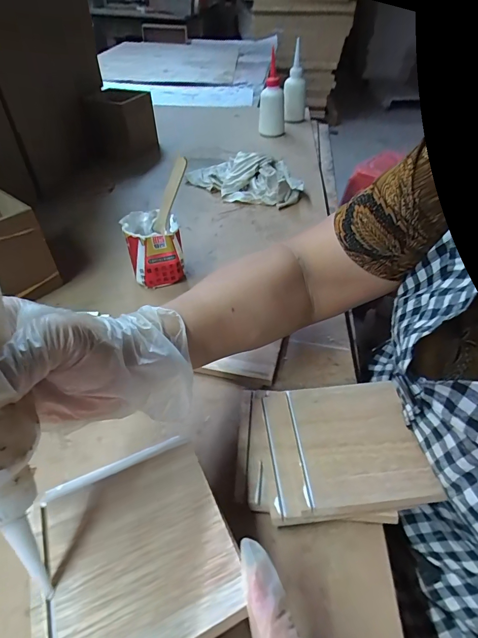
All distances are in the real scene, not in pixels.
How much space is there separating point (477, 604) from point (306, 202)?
563 mm

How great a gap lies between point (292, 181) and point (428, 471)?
521 millimetres

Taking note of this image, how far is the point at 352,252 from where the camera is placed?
30.2 centimetres

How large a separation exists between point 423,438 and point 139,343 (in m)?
0.208

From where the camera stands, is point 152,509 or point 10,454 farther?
point 152,509

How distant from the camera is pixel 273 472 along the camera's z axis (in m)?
0.286

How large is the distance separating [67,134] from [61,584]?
817 mm

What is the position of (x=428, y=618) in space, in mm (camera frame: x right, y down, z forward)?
(151, 238, 291)

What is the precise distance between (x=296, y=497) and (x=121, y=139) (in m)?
0.929

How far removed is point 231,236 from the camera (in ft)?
1.903

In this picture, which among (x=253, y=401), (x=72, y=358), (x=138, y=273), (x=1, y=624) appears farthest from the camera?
(x=138, y=273)

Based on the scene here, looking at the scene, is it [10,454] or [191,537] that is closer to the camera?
[10,454]

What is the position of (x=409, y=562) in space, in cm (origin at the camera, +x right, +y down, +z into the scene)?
(14.2, 20.3, 30.4)

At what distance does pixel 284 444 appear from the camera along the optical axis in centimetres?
30.0

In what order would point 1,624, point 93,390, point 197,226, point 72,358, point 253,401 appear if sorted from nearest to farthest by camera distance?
point 72,358
point 93,390
point 1,624
point 253,401
point 197,226

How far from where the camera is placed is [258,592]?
18.9 cm

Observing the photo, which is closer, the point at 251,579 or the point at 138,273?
the point at 251,579

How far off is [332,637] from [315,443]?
119 mm

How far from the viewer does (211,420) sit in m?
0.336

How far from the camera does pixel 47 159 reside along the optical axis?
2.635ft

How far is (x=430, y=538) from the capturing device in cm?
30.1

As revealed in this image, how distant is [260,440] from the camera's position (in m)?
0.310

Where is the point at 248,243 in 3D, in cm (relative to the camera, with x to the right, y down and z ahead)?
(1.5, -11.5, 55.6)
